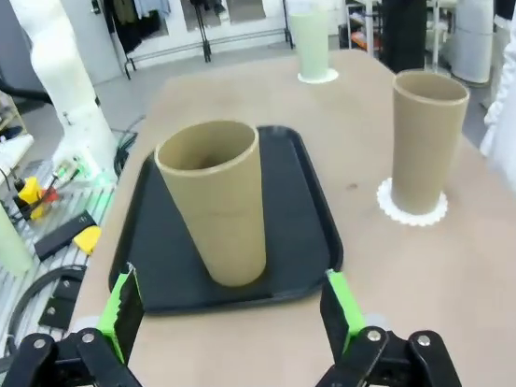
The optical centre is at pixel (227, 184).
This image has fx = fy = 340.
What are the camera-frame x, y, z coordinates of the tall tan-brown tapered cup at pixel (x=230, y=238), in centimeters? The axes are x forward, y left, z up. [29.4, -0.2, -4.6]
